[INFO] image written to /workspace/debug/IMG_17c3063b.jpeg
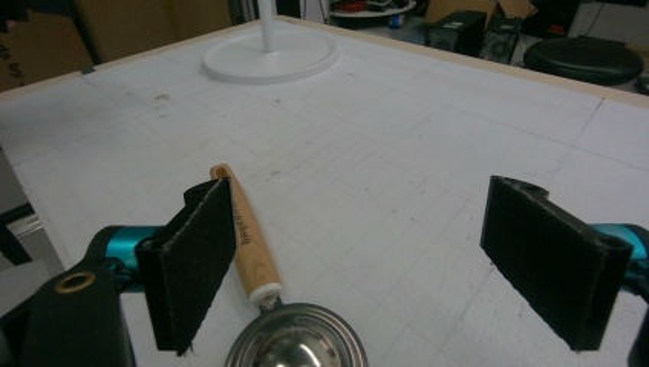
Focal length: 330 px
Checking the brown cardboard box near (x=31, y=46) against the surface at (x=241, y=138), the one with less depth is the surface at (x=241, y=138).
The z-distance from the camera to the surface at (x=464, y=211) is 254 millimetres.
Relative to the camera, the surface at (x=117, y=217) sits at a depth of 263 millimetres.
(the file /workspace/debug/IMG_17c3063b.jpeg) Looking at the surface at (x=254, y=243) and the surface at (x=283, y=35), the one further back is the surface at (x=283, y=35).
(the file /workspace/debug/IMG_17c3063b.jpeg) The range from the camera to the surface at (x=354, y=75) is 462 millimetres.
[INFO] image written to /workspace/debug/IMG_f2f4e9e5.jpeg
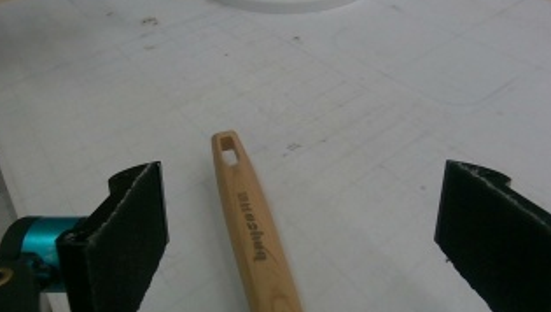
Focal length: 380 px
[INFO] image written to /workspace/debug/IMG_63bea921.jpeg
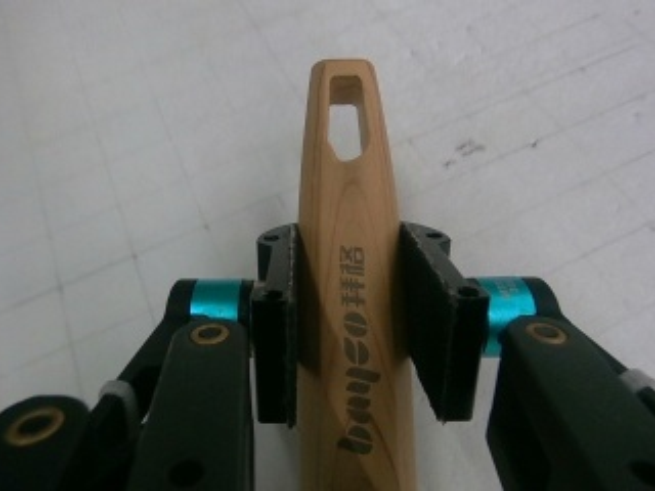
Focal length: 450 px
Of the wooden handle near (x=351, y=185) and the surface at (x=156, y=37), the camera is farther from the surface at (x=156, y=37).
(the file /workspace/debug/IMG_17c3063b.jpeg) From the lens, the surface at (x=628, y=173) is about 281 millimetres away.
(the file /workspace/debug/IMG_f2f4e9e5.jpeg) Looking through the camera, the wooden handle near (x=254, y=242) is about 177 millimetres away.
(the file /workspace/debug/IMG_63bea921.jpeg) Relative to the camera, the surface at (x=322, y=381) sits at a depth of 77 millimetres.
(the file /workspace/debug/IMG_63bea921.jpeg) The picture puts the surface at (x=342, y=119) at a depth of 157 millimetres.
